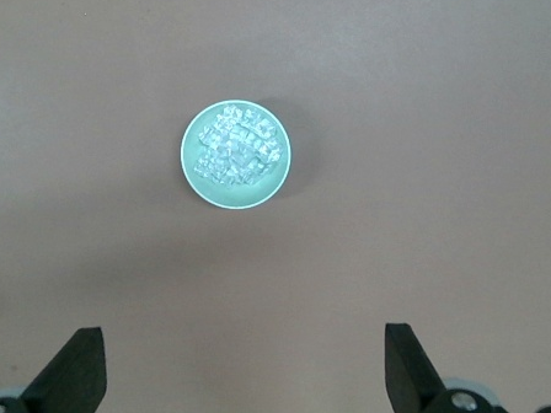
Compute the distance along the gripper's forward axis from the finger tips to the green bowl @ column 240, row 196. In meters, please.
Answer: 0.447 m
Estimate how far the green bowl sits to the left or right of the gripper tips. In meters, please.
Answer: left: 0.032 m
